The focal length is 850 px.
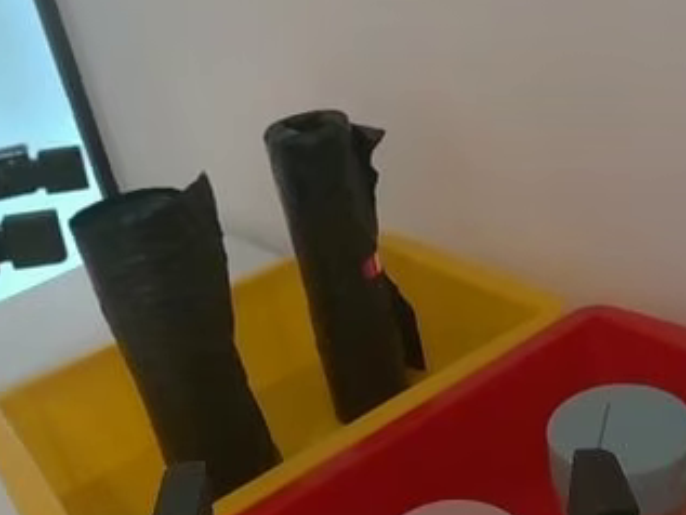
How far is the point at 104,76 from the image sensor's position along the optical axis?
2.915 feet

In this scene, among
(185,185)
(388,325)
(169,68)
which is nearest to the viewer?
(388,325)

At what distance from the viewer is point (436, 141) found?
1.594ft

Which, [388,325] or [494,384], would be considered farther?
[388,325]

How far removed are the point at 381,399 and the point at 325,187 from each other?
12.1cm

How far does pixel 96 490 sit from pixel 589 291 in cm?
27.9

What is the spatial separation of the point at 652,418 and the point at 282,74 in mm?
387

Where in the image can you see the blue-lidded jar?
[622,444]

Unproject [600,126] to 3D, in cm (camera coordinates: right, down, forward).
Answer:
(11.6, -5.9, 38.6)

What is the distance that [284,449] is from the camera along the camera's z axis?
0.451 metres

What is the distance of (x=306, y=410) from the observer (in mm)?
476

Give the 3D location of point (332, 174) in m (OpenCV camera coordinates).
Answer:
(-0.005, -0.037, 0.387)

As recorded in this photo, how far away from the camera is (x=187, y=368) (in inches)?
13.88

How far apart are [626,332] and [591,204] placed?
7.5 cm

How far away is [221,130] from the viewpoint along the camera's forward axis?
2.314ft

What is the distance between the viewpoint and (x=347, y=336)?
0.424m

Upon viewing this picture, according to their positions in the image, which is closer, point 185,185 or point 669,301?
point 669,301

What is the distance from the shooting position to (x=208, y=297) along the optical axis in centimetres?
34.5
